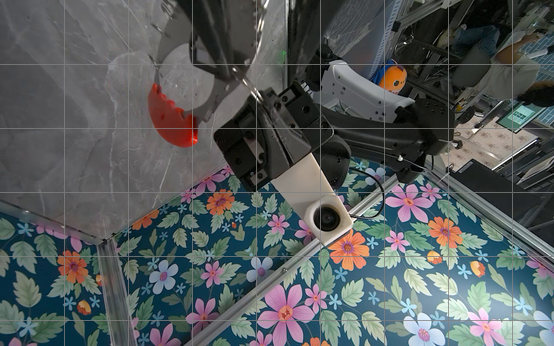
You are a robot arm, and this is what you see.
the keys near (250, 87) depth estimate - 4.4 inches.
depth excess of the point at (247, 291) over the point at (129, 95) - 6.5 inches.
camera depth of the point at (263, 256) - 23.9 inches.
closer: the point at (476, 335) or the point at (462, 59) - The point at (476, 335).
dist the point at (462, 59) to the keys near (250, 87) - 119.1 inches.
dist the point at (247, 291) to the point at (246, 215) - 8.7 inches.
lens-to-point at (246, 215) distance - 26.8 inches.
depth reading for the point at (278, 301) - 21.3 inches.
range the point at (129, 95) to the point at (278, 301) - 23.2 inches.
